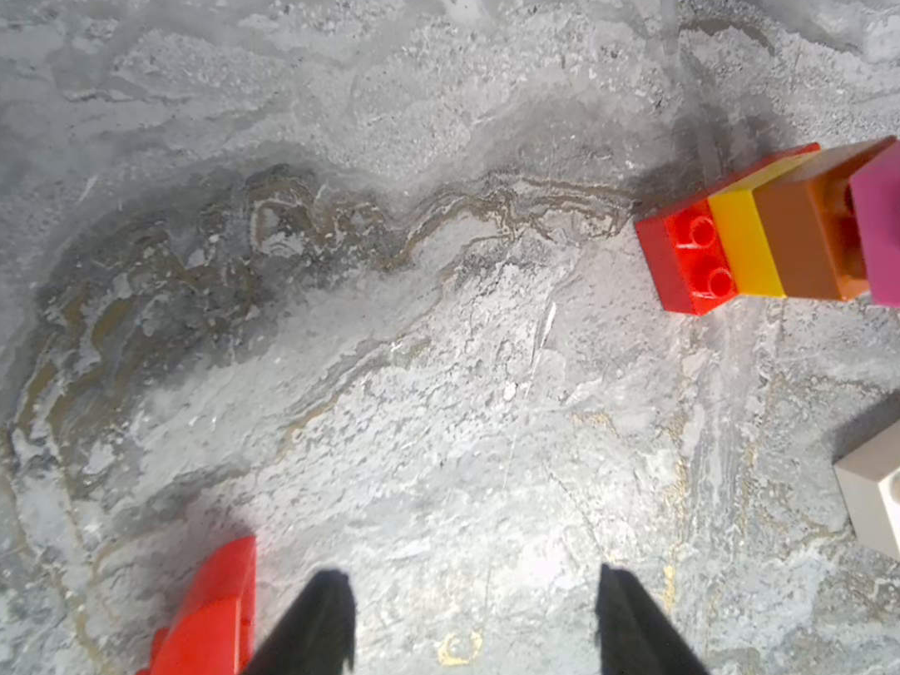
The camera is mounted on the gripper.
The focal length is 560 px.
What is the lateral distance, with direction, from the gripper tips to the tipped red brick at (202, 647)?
Roughly 6.4 cm to the left.
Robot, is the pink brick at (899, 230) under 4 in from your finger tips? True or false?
false
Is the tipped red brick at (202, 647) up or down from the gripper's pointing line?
Move down.
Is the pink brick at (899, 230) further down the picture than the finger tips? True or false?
False.
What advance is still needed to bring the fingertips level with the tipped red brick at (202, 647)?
Looks like 1.8 cm.
